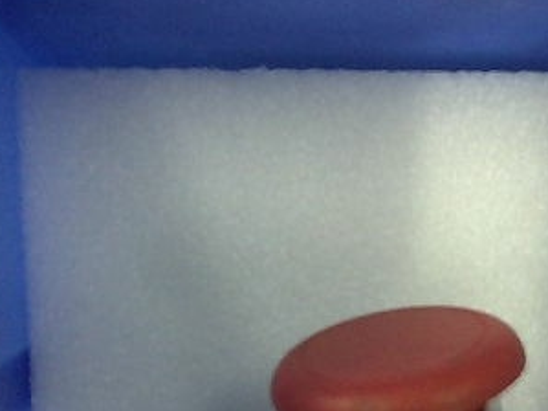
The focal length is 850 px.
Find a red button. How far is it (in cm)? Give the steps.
Position in the image: (400, 380)
Edge pixels: (274, 379), (514, 379)
Apparent size = 514 - 274 = 240 px
True size ≈ 3.9 cm
Depth = focal length · true size / apparent size = 850 · 3.9 / 240 = 13.8 cm
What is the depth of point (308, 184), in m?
0.161
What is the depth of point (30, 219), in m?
0.160
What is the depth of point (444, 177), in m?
0.160
